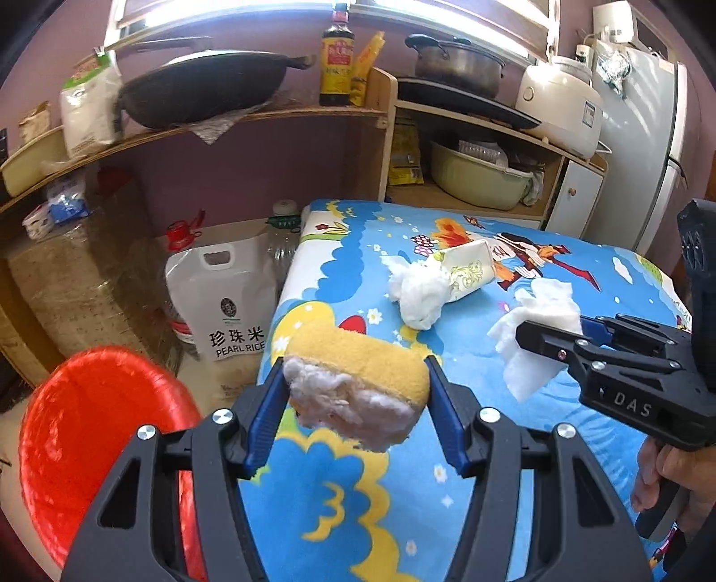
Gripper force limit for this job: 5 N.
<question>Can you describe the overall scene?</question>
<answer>A table with a bright blue cartoon-patterned cover stands in a room with wooden shelves holding cookware and a bottle of sauce. A red-lined bin and a white bag of rice are on the left, and a fridge is at the back right. Two grippers are in view, and there is crumpled white tissue on the table.</answer>
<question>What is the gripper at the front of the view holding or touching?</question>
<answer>A yellow and white sponge-like item</answer>
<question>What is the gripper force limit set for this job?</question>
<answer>5 N</answer>
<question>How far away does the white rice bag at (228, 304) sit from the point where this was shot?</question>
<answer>~579 mm.</answer>
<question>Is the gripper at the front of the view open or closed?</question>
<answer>Its jaws are partly open, closed around an item between them.</answer>
